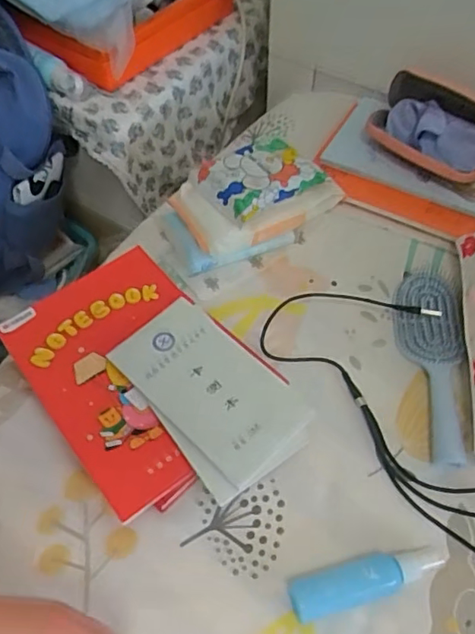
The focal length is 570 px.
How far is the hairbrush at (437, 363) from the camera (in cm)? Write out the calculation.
Opposite edges: (418, 271), (447, 465)
Actual size across the view ~ 20.1 cm
Apparent size = sqrt((447 - 418)**2 + (465 - 271)**2) = 196 px
Distance from the camera = focal length * actual size / apparent size = 570 * 20.1 / 196 = 58.5 cm
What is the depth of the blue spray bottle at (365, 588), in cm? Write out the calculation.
Opposite edges: (290, 604), (443, 553)
Actual size across the view ~ 13.0 cm
Apparent size = sqrt((443 - 290)**2 + (604 - 553)**2) = 161 px
Distance from the camera = focal length * actual size / apparent size = 570 * 13.0 / 161 = 46.0 cm
